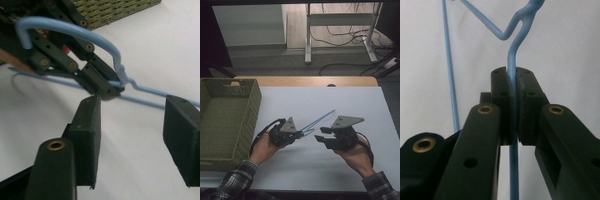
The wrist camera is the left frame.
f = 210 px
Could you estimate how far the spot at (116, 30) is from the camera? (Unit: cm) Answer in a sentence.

In this image, the depth of the spot at (116, 30) is roughly 36.9 centimetres.

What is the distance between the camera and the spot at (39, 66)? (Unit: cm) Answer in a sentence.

The distance between the lens and the spot at (39, 66) is 16.8 centimetres.

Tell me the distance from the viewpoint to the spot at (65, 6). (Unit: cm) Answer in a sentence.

The depth of the spot at (65, 6) is 18.6 centimetres.

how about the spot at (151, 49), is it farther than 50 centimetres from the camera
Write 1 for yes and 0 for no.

0

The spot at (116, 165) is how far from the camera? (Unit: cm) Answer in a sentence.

The spot at (116, 165) lies at roughly 21.4 centimetres from the camera.

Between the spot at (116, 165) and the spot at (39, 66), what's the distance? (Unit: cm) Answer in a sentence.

Between the spot at (116, 165) and the spot at (39, 66), the distance is 12.5 centimetres.

